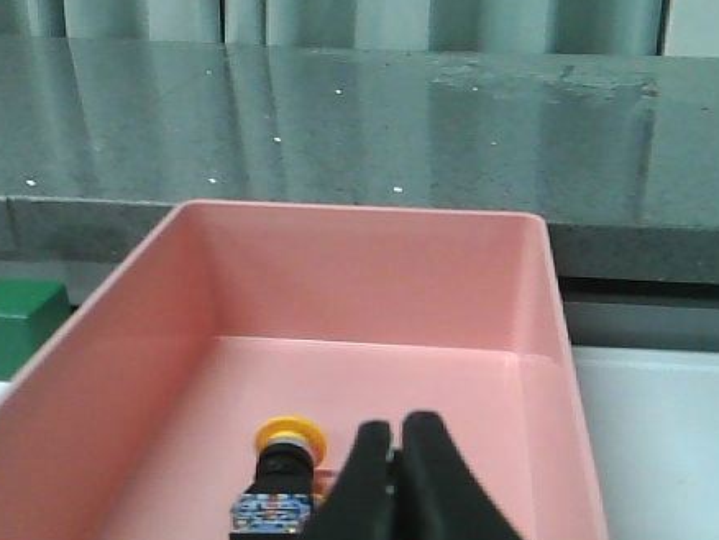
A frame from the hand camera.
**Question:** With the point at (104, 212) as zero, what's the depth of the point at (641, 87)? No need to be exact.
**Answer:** 288 mm

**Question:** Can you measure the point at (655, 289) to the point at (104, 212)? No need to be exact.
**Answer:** 377 mm

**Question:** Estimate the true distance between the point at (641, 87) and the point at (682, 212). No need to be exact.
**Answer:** 368 mm

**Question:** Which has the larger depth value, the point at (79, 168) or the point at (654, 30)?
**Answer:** the point at (654, 30)

